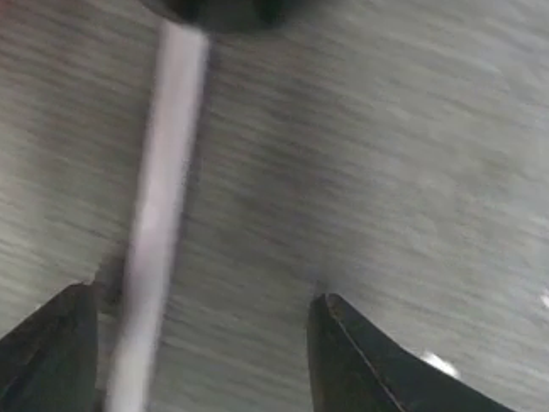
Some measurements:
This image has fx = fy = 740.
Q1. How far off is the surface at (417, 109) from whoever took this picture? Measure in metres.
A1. 0.14 m

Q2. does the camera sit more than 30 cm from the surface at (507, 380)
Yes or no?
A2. no

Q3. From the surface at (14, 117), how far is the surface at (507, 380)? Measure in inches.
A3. 5 in

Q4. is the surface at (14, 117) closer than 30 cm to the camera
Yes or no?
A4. yes

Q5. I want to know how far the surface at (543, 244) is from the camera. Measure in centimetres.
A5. 15 cm

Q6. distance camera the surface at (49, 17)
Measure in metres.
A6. 0.14 m

